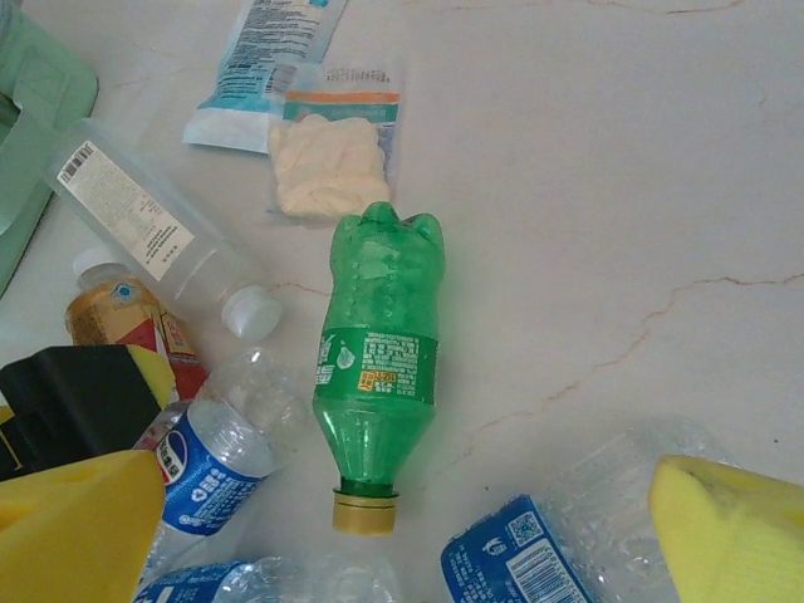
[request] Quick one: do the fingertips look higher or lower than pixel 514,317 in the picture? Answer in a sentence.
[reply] The fingertips are lower in the picture.
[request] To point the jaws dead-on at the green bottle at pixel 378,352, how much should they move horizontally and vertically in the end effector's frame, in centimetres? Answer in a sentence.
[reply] It's 1.2 centimeters to the left and 4.9 centimeters down in the gripper's frame.
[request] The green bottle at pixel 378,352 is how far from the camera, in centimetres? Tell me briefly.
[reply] It's about 22.5 centimeters away.
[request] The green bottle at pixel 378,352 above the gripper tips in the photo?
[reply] Yes.
